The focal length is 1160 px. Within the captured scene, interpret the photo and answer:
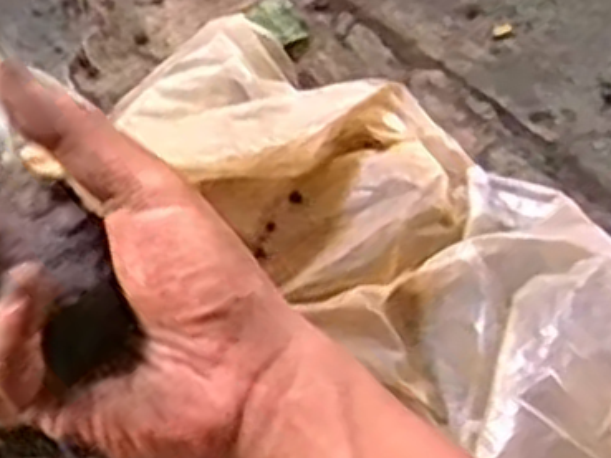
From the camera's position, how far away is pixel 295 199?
0.830m

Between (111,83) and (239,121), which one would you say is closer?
(239,121)

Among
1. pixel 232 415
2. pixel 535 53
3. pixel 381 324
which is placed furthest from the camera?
pixel 535 53

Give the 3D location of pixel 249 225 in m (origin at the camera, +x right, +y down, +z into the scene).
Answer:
(-0.040, -0.002, 0.832)

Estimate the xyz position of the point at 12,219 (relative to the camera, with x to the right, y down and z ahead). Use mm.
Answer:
(-89, -3, 357)

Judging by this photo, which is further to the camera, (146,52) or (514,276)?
(146,52)

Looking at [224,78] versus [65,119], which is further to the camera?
[224,78]

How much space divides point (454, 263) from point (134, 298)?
16.92 inches

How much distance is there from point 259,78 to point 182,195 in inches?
18.59

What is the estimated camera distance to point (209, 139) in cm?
73.1

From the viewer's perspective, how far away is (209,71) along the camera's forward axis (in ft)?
2.638

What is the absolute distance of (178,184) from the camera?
0.370 m

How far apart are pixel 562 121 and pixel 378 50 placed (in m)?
0.155

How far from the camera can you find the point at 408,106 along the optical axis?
2.741ft

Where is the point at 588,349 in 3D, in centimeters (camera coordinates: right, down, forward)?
(17.6, 7.5, 71.5)

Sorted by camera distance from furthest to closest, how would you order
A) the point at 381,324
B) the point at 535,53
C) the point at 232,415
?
1. the point at 535,53
2. the point at 381,324
3. the point at 232,415

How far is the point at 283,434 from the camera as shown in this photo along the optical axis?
0.365 metres

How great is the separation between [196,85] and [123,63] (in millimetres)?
130

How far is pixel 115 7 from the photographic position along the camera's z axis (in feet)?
3.046

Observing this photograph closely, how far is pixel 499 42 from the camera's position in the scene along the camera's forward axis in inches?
35.25

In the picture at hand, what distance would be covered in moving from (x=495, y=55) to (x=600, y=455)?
1.091ft

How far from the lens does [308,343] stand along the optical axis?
374mm

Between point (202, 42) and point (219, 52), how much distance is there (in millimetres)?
13
